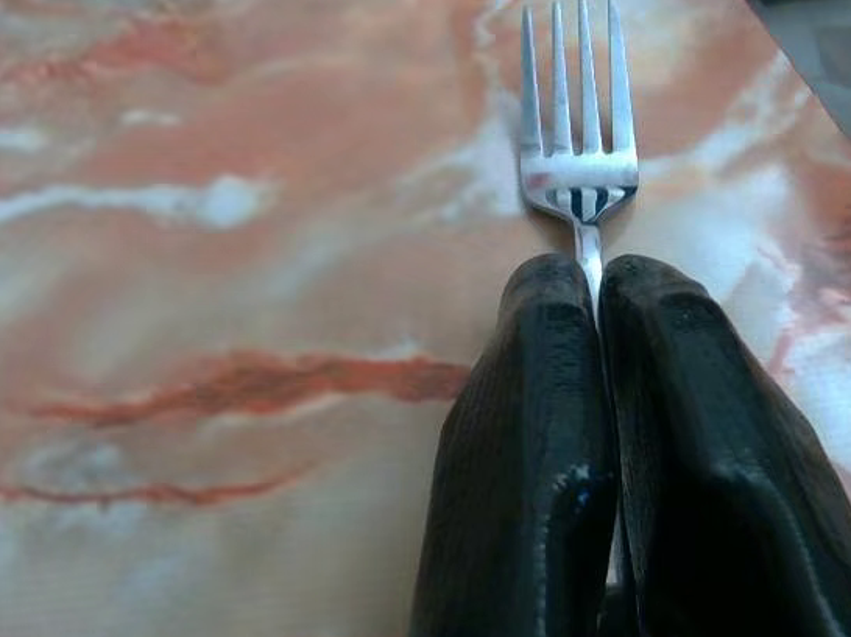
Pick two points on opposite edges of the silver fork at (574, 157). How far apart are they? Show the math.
True size ≈ 2.3 cm
Endpoints: (521, 157), (635, 157)
Size in the image = 635 - 521 = 114 px
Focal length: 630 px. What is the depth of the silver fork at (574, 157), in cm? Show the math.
Depth = focal length * true size / size in the image = 630 * 2.3 / 114 = 12.7 cm
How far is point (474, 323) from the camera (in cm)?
10.8
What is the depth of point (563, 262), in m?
0.110
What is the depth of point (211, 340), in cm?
11.3
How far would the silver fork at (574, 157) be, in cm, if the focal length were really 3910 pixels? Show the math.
Depth = focal length * true size / size in the image = 3910 * 2.3 / 114 = 78.9 cm
